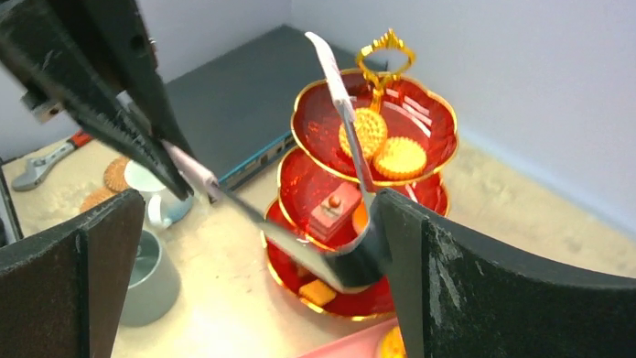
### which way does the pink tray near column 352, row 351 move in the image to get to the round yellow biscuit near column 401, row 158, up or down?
up

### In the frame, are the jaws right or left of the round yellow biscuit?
left

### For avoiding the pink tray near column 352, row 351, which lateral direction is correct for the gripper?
left

